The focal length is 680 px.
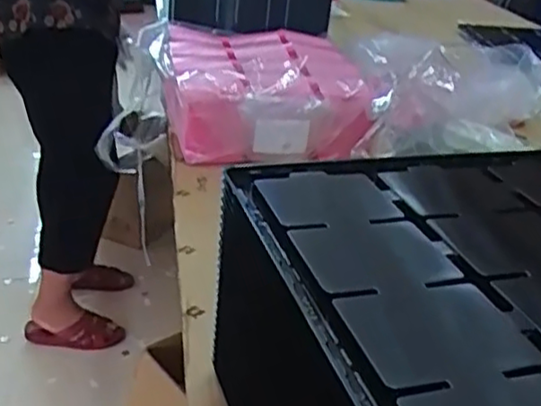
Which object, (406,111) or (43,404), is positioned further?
(43,404)

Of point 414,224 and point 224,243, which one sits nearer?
point 414,224

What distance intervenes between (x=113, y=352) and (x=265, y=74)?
1003 millimetres

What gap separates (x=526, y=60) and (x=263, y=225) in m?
1.245

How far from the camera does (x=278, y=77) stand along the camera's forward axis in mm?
1053

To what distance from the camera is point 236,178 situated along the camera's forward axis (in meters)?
0.542

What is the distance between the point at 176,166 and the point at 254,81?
179 mm

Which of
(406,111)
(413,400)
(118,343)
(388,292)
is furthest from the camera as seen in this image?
(118,343)

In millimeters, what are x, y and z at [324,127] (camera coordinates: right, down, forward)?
(84, -117, 1056)

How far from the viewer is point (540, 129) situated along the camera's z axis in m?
1.310

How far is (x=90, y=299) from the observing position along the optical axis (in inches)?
77.98

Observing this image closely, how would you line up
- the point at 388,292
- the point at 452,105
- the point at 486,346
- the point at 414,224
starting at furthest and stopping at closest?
the point at 452,105 > the point at 414,224 > the point at 388,292 > the point at 486,346

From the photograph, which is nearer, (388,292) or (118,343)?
(388,292)

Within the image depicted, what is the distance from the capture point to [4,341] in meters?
1.728

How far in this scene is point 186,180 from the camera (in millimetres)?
1024

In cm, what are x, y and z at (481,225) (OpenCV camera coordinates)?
(15.7, 1.6, 50.3)

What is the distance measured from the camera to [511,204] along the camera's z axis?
1.739 ft

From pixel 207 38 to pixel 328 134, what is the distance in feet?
1.214

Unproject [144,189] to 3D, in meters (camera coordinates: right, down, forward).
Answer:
(-0.360, -0.037, 1.949)

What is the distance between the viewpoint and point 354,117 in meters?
1.073

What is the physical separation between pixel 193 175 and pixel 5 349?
0.980 m

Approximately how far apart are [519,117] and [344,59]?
0.403m

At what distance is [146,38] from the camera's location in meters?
1.381
